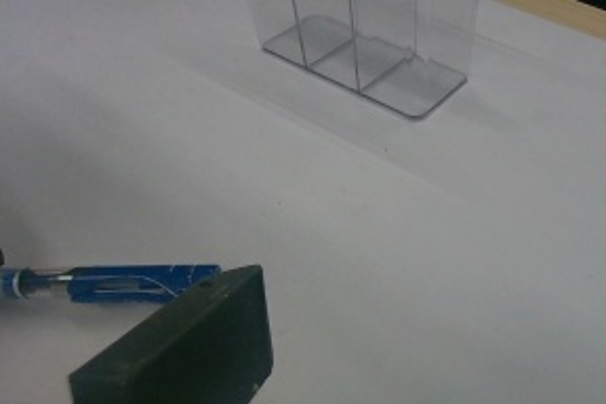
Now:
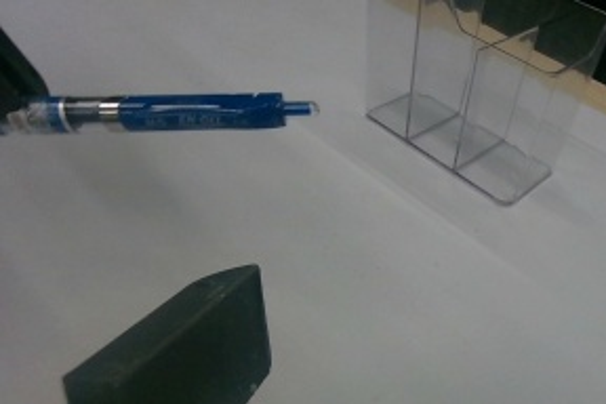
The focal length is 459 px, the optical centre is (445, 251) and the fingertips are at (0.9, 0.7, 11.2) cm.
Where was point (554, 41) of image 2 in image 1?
out of view
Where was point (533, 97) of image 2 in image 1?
out of view
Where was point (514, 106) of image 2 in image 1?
[415, 13]
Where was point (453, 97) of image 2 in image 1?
[344, 11]
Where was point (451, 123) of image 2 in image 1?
[352, 42]
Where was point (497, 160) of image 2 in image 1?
[406, 76]
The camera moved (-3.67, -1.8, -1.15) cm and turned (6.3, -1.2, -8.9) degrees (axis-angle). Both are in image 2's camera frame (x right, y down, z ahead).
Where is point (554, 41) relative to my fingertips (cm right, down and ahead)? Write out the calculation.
Match in image 1: out of view, so can't triangulate
Depth by eye ≈ 25.8 cm
Right of the camera = (x - centre x) × depth / focal length = (554 - 445) × 25.8 / 459 = 6.1 cm
Down from the camera = (y - centre y) × depth / focal length = (41 - 251) × 25.8 / 459 = -11.8 cm
Offset = (right, down, depth) - fingertips = (6.1, -11.8, 25.8) - (0.9, 0.7, 11.2) = (5.2, -12.5, 14.6) cm
If I closed now, would that point be between the fingertips? no
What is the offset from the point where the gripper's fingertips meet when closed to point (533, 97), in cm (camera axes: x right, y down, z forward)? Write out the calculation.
Match in image 1: out of view, so can't triangulate
Depth by eye ≈ 22.5 cm
Right of the camera = (x - centre x) × depth / focal length = (533 - 445) × 22.5 / 459 = 4.3 cm
Down from the camera = (y - centre y) × depth / focal length = (97 - 251) × 22.5 / 459 = -7.5 cm
Offset = (right, down, depth) - fingertips = (4.3, -7.5, 22.5) - (0.9, 0.7, 11.2) = (3.4, -8.2, 11.3) cm
If I closed now, would that point be between the fingertips? no
